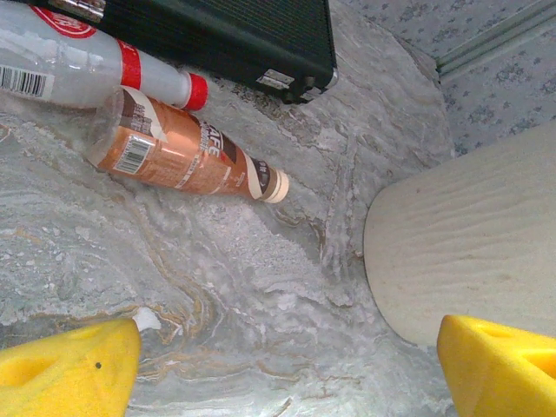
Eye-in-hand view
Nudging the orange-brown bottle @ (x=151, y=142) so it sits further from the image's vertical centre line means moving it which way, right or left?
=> left
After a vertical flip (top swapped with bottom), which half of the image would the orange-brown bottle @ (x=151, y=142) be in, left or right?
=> left
